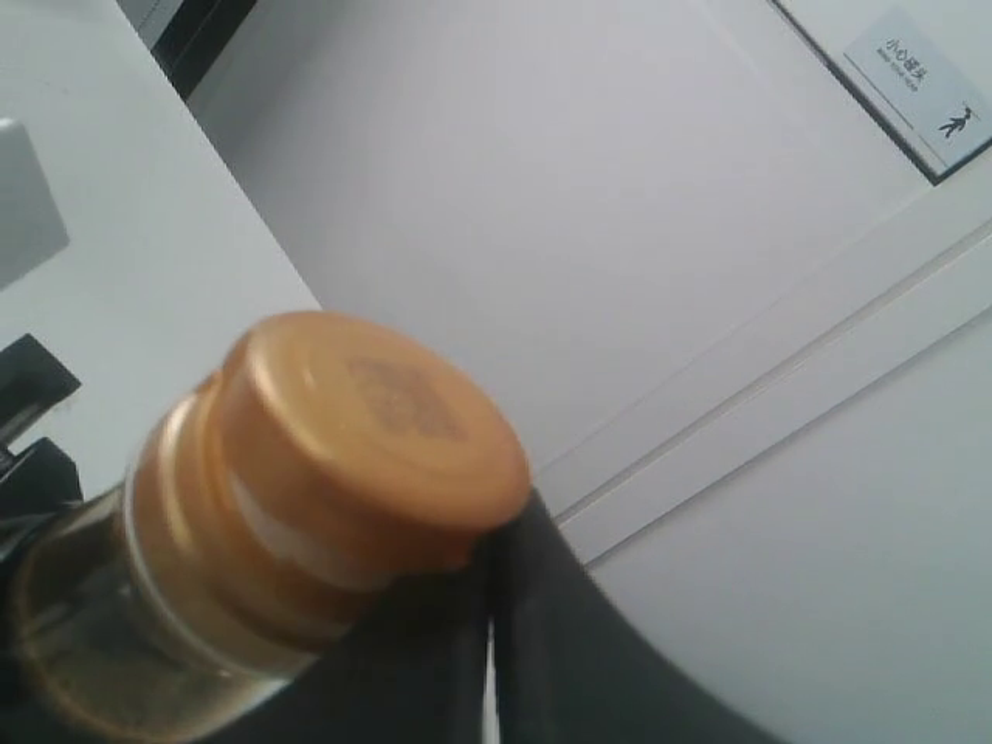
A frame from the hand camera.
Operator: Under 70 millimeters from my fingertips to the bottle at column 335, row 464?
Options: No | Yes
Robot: Yes
